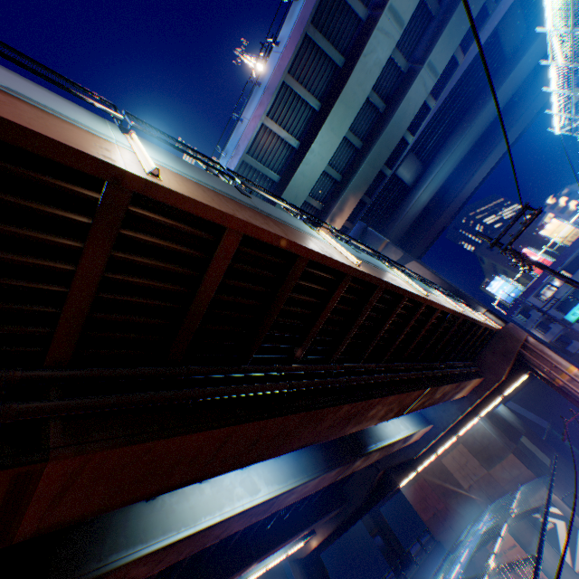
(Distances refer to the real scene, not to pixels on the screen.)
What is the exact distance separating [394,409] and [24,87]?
1429 cm

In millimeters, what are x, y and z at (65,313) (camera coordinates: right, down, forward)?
(-3112, 333, 4023)

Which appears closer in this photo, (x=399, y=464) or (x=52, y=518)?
(x=52, y=518)

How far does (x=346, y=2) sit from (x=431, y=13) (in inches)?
282

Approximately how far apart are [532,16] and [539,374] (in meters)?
32.1

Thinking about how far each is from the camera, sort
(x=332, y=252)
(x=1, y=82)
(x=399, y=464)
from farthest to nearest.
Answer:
(x=399, y=464) → (x=332, y=252) → (x=1, y=82)

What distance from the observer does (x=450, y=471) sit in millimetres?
30344

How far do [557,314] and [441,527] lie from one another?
3475 centimetres

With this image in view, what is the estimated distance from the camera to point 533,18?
26.9m

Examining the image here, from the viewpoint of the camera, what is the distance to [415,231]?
38.1 meters

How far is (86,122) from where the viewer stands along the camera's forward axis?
164 inches

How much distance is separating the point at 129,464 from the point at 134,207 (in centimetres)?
404

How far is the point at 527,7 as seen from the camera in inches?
1017

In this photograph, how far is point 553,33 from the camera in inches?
530

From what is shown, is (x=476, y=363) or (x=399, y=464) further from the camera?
(x=399, y=464)

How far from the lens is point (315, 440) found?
9203mm

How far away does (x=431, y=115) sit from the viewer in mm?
27766

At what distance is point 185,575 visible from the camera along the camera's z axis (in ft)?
53.7

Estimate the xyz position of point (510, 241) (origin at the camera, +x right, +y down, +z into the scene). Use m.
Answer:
(7.87, -1.72, 10.30)

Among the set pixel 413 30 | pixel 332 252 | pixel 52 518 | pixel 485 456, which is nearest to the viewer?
pixel 52 518

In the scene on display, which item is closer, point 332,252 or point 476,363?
point 332,252

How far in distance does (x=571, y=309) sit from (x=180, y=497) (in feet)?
183

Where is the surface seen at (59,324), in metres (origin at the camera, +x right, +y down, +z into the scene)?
(-3.22, 0.49, 4.05)
